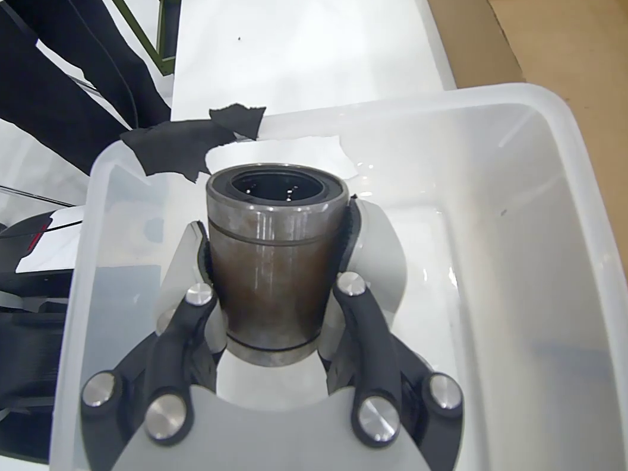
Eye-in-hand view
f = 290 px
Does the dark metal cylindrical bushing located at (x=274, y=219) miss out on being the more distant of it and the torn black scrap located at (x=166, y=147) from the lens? yes
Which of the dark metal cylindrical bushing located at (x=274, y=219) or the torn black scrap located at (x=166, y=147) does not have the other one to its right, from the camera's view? the dark metal cylindrical bushing
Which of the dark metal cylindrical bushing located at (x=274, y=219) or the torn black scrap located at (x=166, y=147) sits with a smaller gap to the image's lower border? the dark metal cylindrical bushing
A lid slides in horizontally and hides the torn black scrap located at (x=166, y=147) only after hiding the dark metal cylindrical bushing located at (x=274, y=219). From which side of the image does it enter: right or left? right
